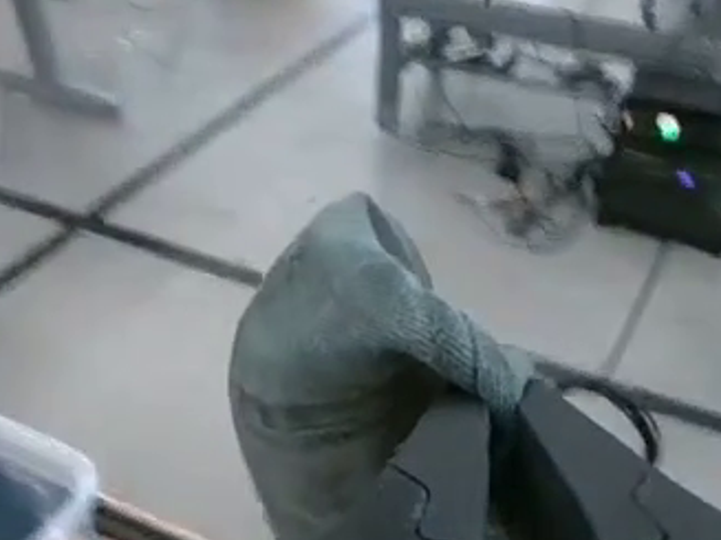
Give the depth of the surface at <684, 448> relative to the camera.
1695 mm

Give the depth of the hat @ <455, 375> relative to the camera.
98 mm

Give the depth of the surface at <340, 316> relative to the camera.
112 mm

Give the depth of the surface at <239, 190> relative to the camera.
2633 mm

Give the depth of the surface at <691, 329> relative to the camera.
2030 mm

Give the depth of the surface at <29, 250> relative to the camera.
2370 mm

